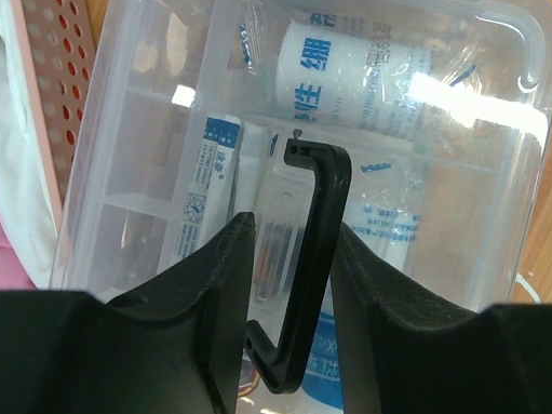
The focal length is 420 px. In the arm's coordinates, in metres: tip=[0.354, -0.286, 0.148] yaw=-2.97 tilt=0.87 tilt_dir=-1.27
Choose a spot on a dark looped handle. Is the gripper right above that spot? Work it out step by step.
Dark looped handle: pixel (280, 365)
Where the gripper would land: (292, 225)
Error right in the picture ≈ 0.002 m
Error up in the picture ≈ -0.035 m
Picture right, in the arm's axes = (cos(yaw), sin(yaw)) = (cos(-2.97), sin(-2.97)) = (-0.985, -0.171)
Picture up, in the arm's axes = (-sin(yaw), cos(yaw)) = (0.171, -0.985)
Move = error right × picture right + error up × picture up = 0.002 × (-0.985, -0.171) + (-0.035) × (0.171, -0.985) = (-0.008, 0.034) m
Goal = tip + move = (0.354, -0.286) + (-0.008, 0.034) = (0.346, -0.252) m
Distance to move = √((-0.008)² + 0.034²) = 0.035 m
Lined up (within 0.02 m)? 0.035 ≥ 0.02, so no
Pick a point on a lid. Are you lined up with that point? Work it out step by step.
Lid: pixel (241, 45)
Where the gripper would land: (292, 225)
Error right in the picture ≈ -0.022 m
Error up in the picture ≈ 0.067 m
Picture right, in the arm's axes = (cos(yaw), sin(yaw)) = (cos(-2.97), sin(-2.97)) = (-0.985, -0.171)
Picture up, in the arm's axes = (-sin(yaw), cos(yaw)) = (0.171, -0.985)
Move = error right × picture right + error up × picture up = -0.022 × (-0.985, -0.171) + 0.067 × (0.171, -0.985) = (0.033, -0.062) m
Goal = tip + move = (0.354, -0.286) + (0.033, -0.062) = (0.387, -0.348) m
Distance to move = √(0.033² + (-0.062)²) = 0.070 m
Lined up (within 0.02 m)? 0.070 ≥ 0.02, so no
